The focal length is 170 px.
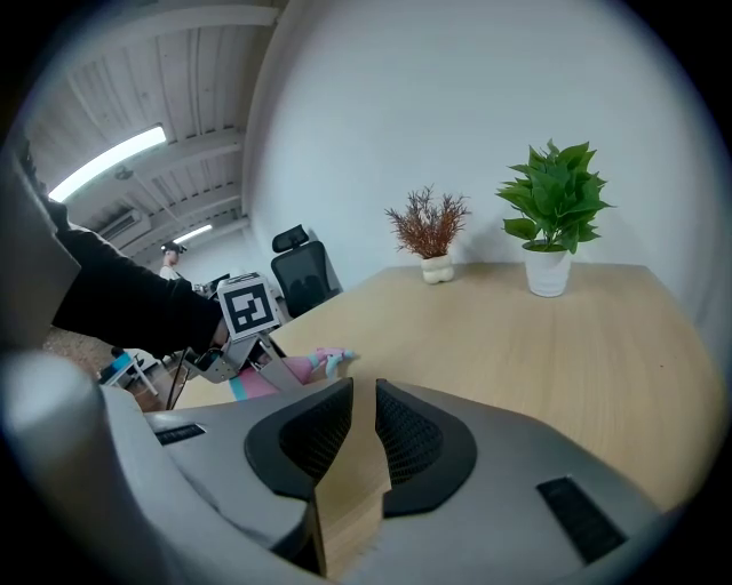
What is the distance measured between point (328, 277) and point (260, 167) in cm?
234.8

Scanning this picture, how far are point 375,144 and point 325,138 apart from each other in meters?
0.519

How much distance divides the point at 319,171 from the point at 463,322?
4.877 feet

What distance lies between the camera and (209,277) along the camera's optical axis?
187.43 inches

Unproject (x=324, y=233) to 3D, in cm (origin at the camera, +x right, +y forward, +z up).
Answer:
(-38.4, 160.6, 59.4)

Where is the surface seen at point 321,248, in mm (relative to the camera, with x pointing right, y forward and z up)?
(-416, 1663, 459)

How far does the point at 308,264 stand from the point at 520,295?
1.657 metres

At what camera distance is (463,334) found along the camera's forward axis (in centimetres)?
35.9

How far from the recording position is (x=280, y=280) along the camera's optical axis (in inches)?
70.09

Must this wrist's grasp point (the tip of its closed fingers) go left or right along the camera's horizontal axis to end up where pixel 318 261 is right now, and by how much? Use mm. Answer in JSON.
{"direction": "left", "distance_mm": 441}

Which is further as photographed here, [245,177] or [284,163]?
[245,177]

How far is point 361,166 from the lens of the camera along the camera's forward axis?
910 mm

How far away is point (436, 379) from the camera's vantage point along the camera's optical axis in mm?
285

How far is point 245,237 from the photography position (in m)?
5.305

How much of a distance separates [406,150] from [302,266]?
4.512ft

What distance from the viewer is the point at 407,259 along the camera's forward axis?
3.310 feet

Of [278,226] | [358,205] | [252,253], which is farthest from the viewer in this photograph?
[252,253]

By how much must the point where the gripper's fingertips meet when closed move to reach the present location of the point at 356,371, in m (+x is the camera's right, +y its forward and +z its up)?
(-0.010, 0.272, -0.127)

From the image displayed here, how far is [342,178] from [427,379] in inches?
50.46

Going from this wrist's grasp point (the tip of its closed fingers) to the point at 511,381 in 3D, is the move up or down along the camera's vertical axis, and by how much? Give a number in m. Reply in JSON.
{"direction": "down", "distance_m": 0.089}

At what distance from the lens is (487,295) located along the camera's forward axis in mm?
446

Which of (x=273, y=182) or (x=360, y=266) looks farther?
(x=273, y=182)

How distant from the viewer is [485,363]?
267 millimetres

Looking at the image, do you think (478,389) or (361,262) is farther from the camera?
(361,262)

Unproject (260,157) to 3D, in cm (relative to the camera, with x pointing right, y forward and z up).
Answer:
(-162.5, 203.8, 216.3)

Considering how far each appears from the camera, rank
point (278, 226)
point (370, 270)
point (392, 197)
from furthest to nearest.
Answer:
point (278, 226) > point (370, 270) > point (392, 197)

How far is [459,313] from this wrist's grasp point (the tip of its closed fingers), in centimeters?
42.0
